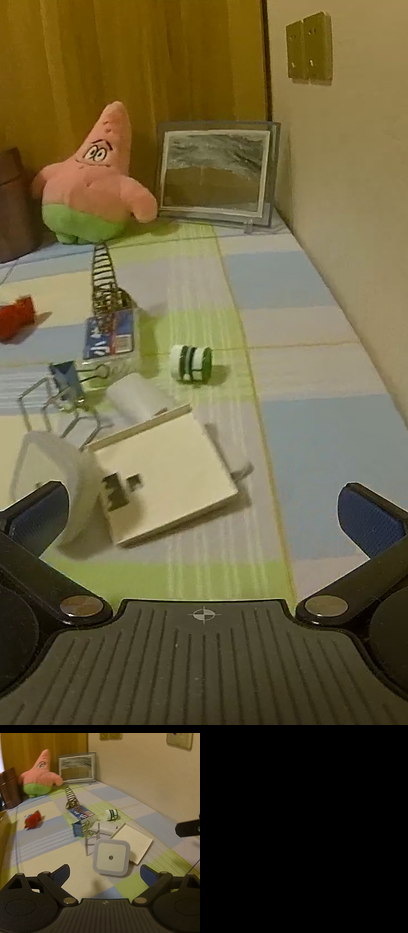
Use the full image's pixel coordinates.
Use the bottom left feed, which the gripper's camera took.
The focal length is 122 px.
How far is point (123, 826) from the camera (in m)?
0.308
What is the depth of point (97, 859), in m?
0.214
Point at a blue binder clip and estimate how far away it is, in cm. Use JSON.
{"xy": [78, 829], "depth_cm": 29.2}
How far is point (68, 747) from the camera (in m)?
0.534
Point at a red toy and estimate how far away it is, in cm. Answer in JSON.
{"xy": [32, 819], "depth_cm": 31.7}
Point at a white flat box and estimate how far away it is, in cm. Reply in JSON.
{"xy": [133, 841], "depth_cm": 28.1}
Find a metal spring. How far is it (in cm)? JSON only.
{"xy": [71, 798], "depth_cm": 34.7}
